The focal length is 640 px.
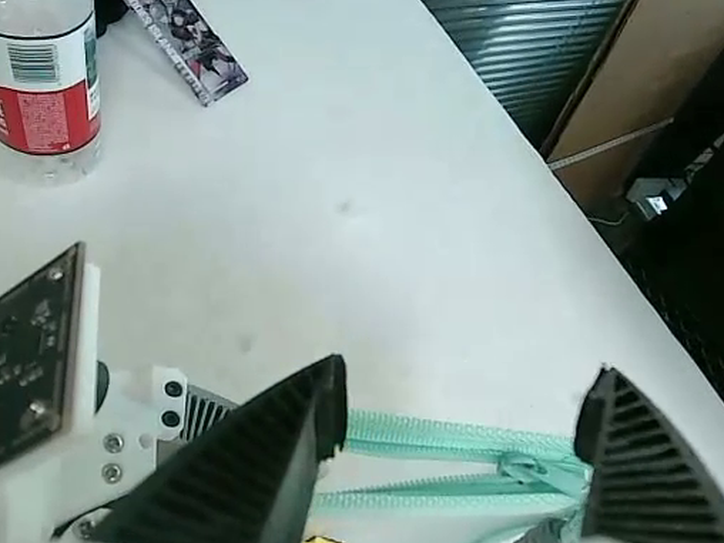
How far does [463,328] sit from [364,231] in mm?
103

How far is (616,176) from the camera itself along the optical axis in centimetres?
147.7

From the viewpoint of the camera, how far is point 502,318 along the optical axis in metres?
0.47

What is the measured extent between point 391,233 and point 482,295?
0.08 meters

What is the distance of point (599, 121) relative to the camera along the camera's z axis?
1.21 metres

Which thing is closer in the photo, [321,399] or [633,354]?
[321,399]

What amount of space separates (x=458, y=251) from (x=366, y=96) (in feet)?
0.54

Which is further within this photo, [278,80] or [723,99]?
[723,99]

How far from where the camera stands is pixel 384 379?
422 mm

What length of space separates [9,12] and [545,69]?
1.06 metres

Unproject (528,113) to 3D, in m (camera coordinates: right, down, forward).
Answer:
(0.341, -0.325, 1.308)

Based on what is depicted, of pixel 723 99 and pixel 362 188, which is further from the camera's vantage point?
pixel 723 99

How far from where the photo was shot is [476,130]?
0.57 metres

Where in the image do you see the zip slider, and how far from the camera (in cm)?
(520, 471), 20.7 cm

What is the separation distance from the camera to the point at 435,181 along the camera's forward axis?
0.53m

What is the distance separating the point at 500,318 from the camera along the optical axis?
47.4 centimetres

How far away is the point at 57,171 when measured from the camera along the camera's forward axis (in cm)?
41.6

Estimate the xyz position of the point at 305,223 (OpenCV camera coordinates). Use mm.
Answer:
(-41, -35, 469)

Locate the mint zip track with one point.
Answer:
(414, 433)
